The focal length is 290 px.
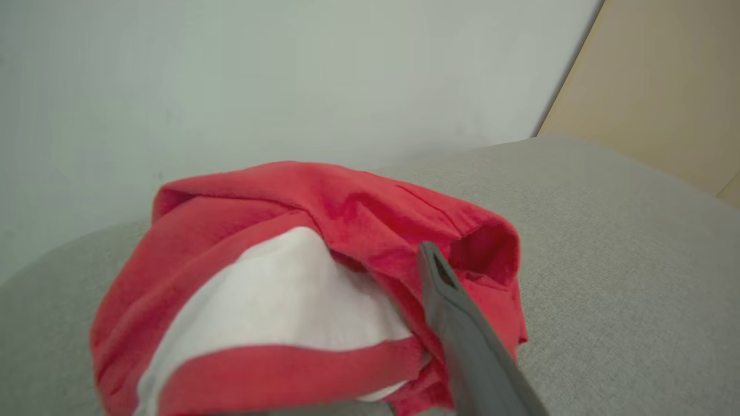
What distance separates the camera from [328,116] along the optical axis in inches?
20.18

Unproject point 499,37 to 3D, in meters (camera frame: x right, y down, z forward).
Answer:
(0.293, -0.433, 0.616)

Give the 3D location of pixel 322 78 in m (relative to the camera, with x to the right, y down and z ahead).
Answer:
(-0.076, -0.253, 0.464)

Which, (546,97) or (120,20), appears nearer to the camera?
(120,20)

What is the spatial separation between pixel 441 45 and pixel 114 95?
545 mm

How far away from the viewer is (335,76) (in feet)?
1.556

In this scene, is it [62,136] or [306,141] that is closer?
[62,136]

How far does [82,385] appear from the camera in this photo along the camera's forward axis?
0.407ft

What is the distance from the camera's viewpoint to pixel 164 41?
1.079 feet

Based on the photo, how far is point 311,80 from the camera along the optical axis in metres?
0.456

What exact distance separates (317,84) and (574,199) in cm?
40.9

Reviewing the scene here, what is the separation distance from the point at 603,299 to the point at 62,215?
2.031ft

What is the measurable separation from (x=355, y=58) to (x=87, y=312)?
19.14 inches

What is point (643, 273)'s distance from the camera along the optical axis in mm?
212

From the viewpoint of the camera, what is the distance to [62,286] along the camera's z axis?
168mm

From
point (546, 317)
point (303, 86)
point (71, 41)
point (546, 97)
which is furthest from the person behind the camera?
point (546, 97)

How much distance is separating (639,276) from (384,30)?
49.1 centimetres

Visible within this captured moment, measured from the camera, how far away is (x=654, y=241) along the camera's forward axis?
25.1 centimetres

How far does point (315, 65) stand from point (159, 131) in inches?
9.84

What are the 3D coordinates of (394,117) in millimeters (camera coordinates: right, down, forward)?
(54, -240, 594)

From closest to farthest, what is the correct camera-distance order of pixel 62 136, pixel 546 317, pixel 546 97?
pixel 546 317 → pixel 62 136 → pixel 546 97

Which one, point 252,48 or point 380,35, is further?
point 380,35

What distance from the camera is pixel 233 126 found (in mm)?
433
